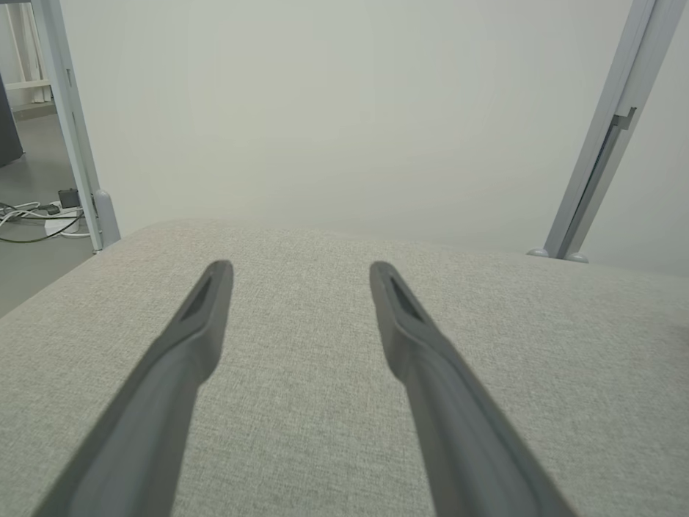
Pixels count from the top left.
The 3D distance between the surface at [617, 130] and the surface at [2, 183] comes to 214.2 centimeters.
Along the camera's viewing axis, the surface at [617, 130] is 61.1 centimeters out.
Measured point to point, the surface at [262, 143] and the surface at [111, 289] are 48.1 centimeters apart.
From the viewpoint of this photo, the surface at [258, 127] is 70.0 centimeters away.
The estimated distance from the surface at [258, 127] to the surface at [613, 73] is 60.0 centimeters.
